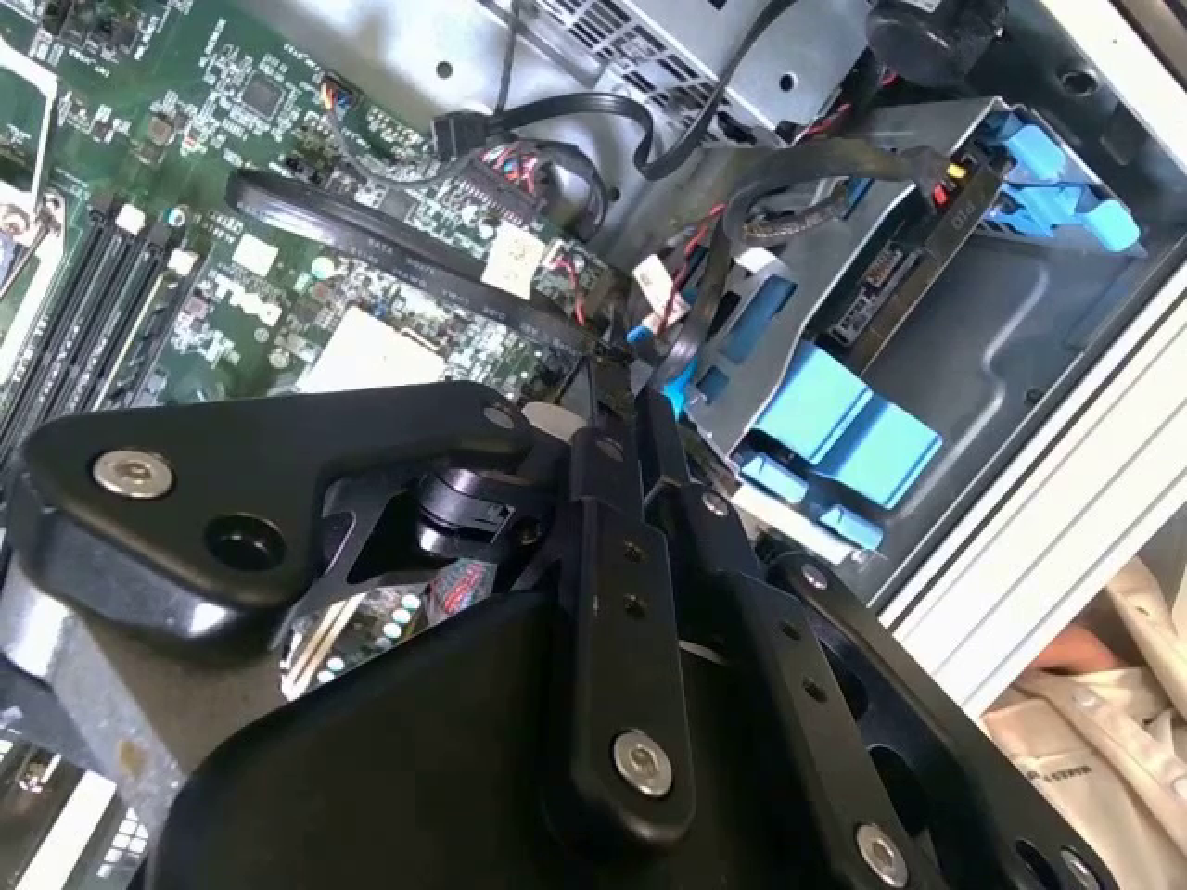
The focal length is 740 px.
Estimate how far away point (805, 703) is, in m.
0.079
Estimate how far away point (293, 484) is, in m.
0.077
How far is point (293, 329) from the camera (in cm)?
29.6
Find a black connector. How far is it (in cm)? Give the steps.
Position in the image: (459, 134)
Edges: (435, 139), (488, 133)
Size in pixels = √((488 - 435)² + (139 - 133)²) = 53 px
Actual size ≈ 2.0 cm
Depth = focal length · actual size / size in pixels = 740 · 2.0 / 53 = 27.9 cm
